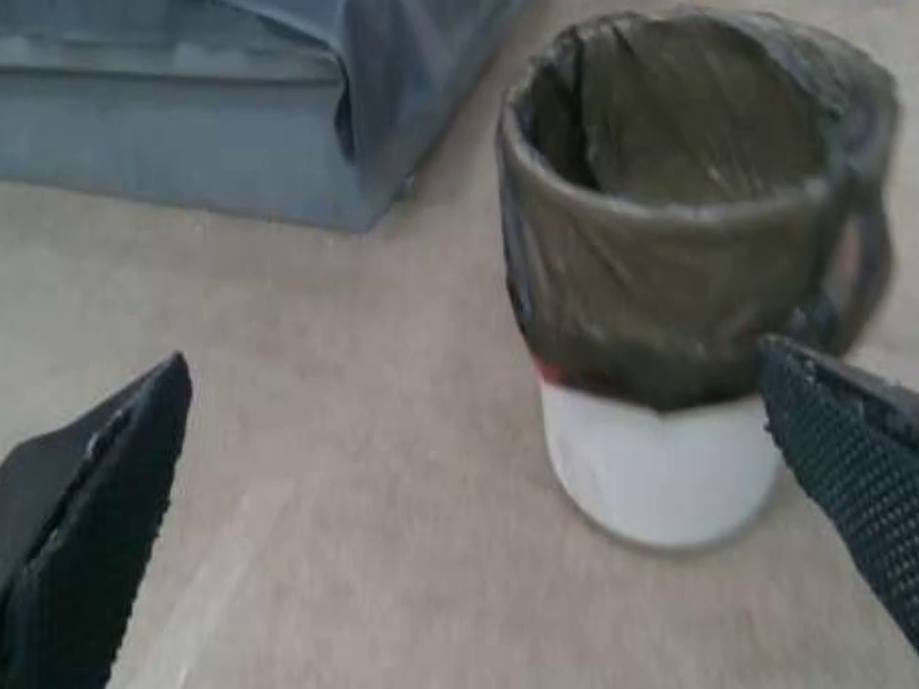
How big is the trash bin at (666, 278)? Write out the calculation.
Actual size ≈ 24.5 cm
Opposite edges: (508, 278), (887, 278)
Apparent size = 887 − 508 = 379 px
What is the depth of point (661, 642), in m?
0.487
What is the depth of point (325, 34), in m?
0.717
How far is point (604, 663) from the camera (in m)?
0.484
